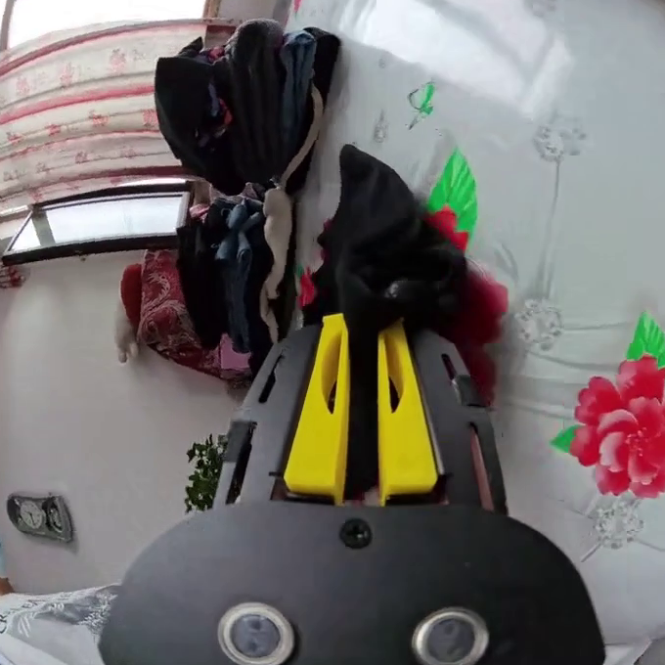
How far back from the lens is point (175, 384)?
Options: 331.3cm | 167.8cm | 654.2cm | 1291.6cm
167.8cm
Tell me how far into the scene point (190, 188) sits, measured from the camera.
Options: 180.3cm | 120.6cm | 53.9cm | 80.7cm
180.3cm
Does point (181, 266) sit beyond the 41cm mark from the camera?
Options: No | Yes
Yes
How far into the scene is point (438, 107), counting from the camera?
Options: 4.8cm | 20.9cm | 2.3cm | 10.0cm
20.9cm
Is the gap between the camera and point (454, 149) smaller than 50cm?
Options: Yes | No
Yes
